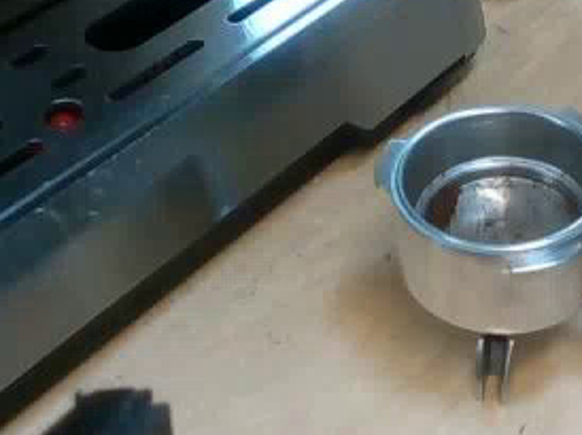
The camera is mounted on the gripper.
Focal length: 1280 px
What distance is the silver round metal holder at (502, 219) from the camera at, in metres?
Answer:
around 0.340 m
Along the viewing direction, how far away is point (194, 115), in metres?
Answer:
around 0.367 m
Distance from point (120, 317) to point (483, 340), in metres?
Answer:
around 0.106 m
Next, the distance between point (255, 414) and the silver round metal holder at (502, 219). I need it in metres.
Answer:
around 0.086 m
does the camera sit more than 0.69 m from point (255, 414)
Yes or no?
Answer:
no
So how far away from us is point (141, 268) in this picture, in metres?
Answer:
around 0.358 m
What distance separates point (483, 340) from the camera, in metres?
Answer:
around 0.361 m
Point (120, 317) closer than 0.6 m to the lens? Yes or no?
Answer:
yes
